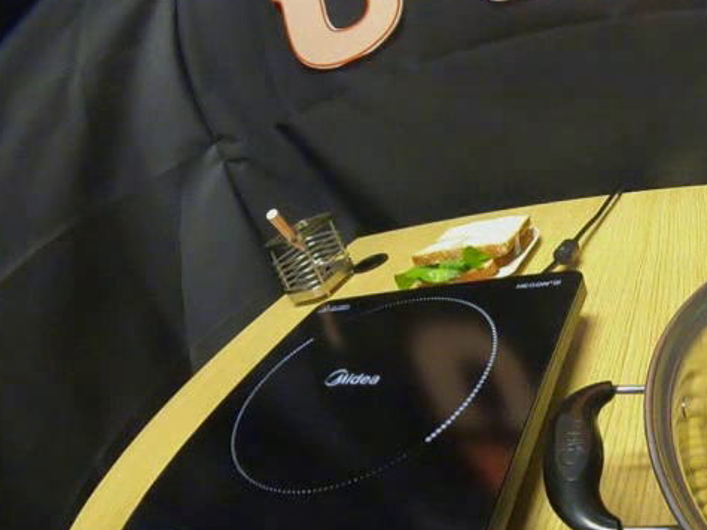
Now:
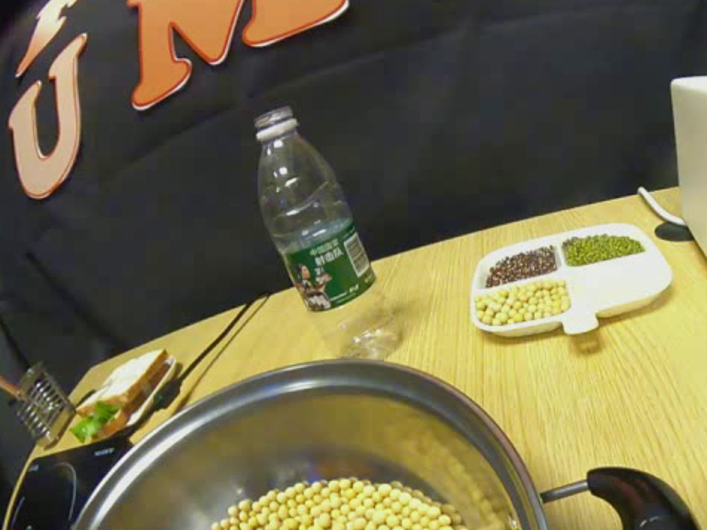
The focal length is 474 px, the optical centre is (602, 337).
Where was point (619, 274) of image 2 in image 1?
out of view
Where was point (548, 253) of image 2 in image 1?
out of view
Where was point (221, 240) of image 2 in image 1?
[571, 139]
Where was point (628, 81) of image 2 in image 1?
out of view
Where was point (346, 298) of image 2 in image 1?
out of view
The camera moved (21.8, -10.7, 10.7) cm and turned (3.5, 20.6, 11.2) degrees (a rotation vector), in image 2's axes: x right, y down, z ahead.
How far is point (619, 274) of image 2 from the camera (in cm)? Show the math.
In image 1: out of view, so can't triangulate
Depth ≈ 36.7 cm
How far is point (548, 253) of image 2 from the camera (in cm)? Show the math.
In image 1: out of view, so can't triangulate
Depth ≈ 42.9 cm
